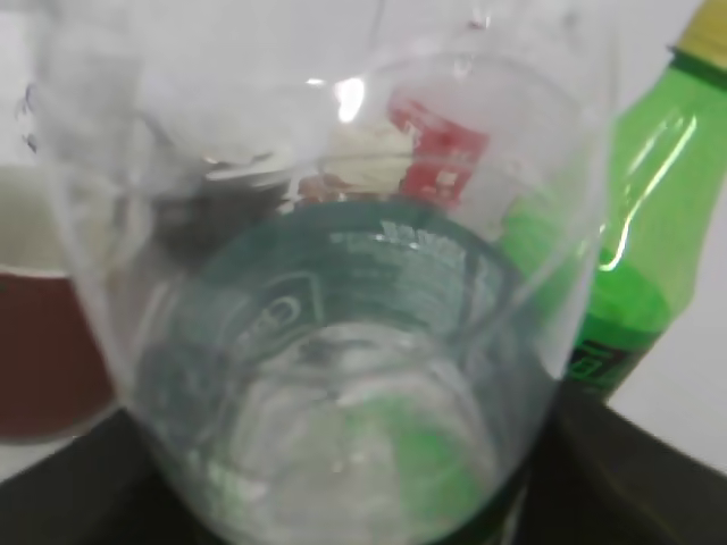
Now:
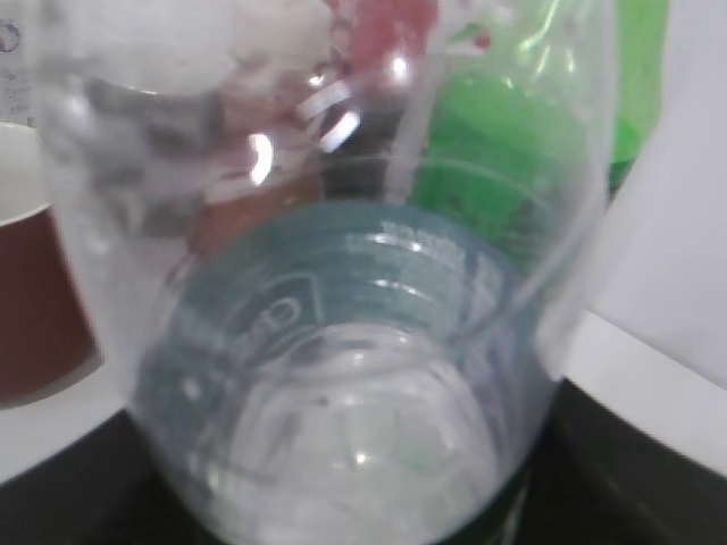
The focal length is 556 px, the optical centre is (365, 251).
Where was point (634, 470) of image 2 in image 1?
on the gripper
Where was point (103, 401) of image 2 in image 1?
hidden
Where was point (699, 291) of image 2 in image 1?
[703, 435]
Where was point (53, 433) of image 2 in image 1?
hidden
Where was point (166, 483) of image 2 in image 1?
on the gripper
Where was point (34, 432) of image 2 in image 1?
hidden
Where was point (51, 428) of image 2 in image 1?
hidden
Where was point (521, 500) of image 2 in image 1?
on the gripper
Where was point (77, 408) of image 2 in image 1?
hidden
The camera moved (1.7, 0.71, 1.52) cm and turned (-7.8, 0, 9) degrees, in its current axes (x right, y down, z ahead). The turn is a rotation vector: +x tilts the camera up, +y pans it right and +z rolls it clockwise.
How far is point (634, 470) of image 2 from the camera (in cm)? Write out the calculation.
Match in image 1: it moves with the camera, so can't triangulate
Estimated depth ≈ 6.8 cm
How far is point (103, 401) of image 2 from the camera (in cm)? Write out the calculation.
Match in image 1: hidden, so can't triangulate
Estimated depth ≈ 22.3 cm
